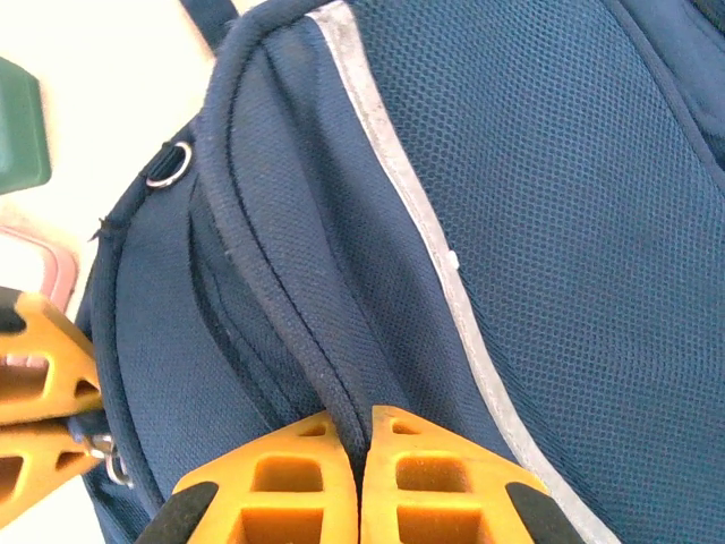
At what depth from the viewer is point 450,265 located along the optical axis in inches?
4.48

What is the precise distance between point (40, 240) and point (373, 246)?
217 mm

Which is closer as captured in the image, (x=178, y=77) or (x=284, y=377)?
(x=284, y=377)

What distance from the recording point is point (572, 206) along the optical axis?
127 millimetres

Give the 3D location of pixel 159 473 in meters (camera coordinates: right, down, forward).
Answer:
(-0.044, 0.044, 0.096)

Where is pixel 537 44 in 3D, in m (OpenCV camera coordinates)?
(0.051, -0.064, 0.127)

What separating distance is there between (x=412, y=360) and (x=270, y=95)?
0.225 ft

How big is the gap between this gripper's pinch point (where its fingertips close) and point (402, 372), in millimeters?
20

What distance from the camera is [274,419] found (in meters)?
0.093

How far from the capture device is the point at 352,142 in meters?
0.102

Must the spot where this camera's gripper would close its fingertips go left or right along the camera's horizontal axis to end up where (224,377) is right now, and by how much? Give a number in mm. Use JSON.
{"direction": "left", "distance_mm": 30}

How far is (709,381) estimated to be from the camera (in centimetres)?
14.1

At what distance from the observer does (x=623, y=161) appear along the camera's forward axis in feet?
0.448

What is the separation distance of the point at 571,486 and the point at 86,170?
0.907 feet

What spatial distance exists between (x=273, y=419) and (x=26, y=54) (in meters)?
0.289

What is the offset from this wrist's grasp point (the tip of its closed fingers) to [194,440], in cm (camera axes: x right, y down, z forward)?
(-3.6, 0.3, 0.1)

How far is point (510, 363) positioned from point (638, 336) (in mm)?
46

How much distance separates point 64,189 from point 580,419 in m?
0.278

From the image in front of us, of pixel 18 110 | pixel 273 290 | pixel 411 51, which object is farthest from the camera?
pixel 18 110

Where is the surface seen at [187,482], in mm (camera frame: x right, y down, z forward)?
(-25, 31, 63)

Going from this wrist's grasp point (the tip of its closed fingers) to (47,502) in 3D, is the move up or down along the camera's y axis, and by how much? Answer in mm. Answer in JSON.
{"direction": "down", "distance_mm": 94}

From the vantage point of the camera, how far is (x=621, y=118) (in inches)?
5.38

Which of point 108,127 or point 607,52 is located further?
point 108,127

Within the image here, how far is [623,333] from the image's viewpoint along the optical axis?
13.3 cm

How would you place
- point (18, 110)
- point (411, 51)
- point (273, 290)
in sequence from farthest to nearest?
point (18, 110) > point (411, 51) > point (273, 290)

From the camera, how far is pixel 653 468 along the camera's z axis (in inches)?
5.22
